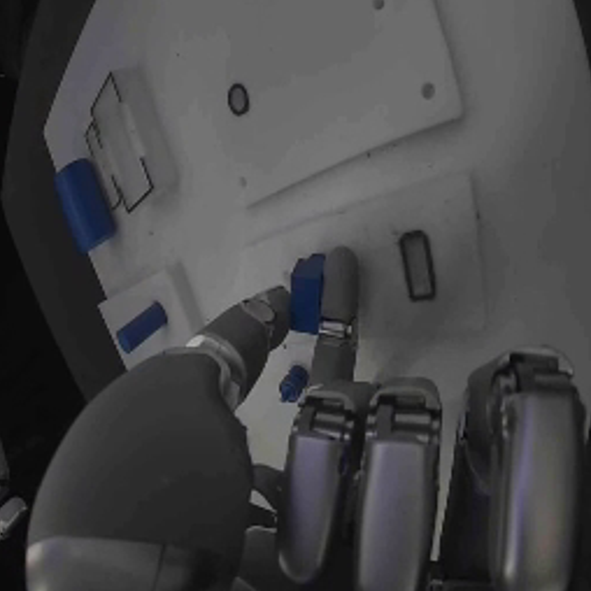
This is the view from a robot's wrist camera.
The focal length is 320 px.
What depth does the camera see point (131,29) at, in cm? ~16.3 cm
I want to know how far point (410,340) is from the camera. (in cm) ~14.9 cm
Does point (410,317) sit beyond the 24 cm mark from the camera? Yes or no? no
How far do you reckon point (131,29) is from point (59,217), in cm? ~24.9 cm
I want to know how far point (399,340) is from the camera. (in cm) ~15.2 cm
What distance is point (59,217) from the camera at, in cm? ~32.0 cm
